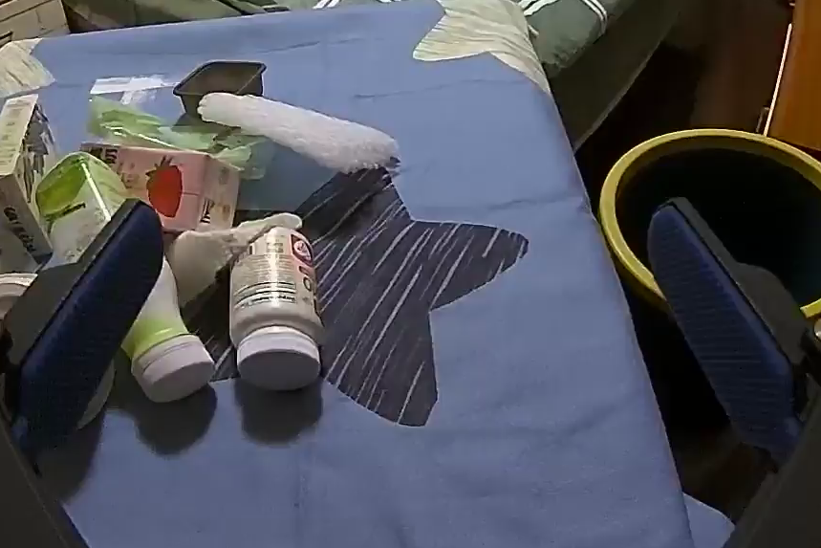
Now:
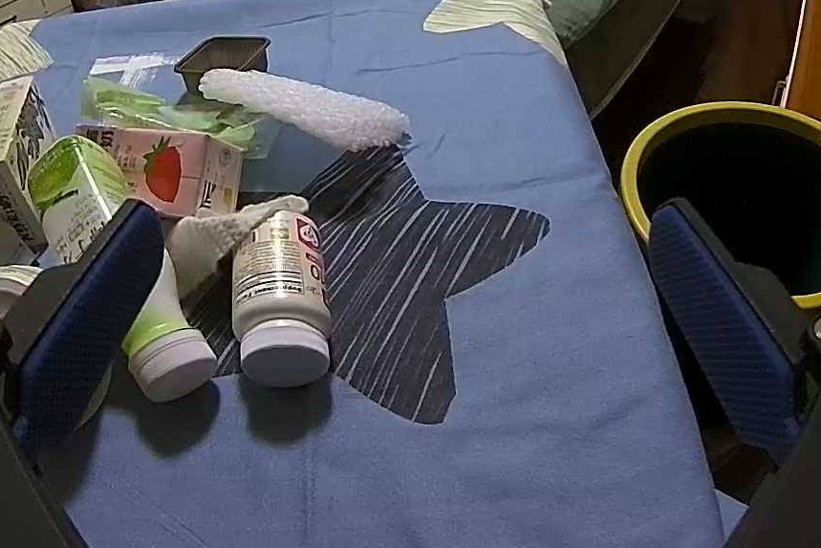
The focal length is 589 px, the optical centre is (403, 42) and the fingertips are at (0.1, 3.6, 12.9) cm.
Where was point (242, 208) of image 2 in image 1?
[239, 224]
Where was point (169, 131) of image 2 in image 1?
[171, 150]
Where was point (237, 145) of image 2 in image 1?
[235, 165]
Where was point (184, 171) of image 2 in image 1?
[185, 188]
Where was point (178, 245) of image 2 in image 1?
[179, 257]
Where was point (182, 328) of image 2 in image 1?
[181, 334]
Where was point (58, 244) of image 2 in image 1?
[65, 254]
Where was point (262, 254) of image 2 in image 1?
[258, 267]
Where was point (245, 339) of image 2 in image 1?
[241, 344]
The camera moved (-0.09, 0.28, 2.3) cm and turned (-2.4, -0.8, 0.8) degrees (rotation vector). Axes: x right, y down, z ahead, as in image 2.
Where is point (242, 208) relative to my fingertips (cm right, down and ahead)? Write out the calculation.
In image 1: (239, 224)
Lens distortion: too large to triangulate
Estimated depth: about 31.4 cm
Right of the camera: about -9.1 cm
Down from the camera: about 9.4 cm
From the fingertips = (right, down, depth) - fingertips = (-9.1, 9.4, 31.4) - (0.1, 3.6, 12.9) = (-9.2, 5.8, 18.5) cm
Is that point where the fingertips would close? no
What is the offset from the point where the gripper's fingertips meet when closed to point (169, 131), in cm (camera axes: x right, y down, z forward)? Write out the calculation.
In image 1: (171, 150)
Lens distortion: too large to triangulate
Estimated depth: about 33.4 cm
Right of the camera: about -14.2 cm
Down from the camera: about 5.4 cm
From the fingertips = (right, down, depth) - fingertips = (-14.2, 5.4, 33.4) - (0.1, 3.6, 12.9) = (-14.3, 1.8, 20.5) cm
Is that point where the fingertips would close? no
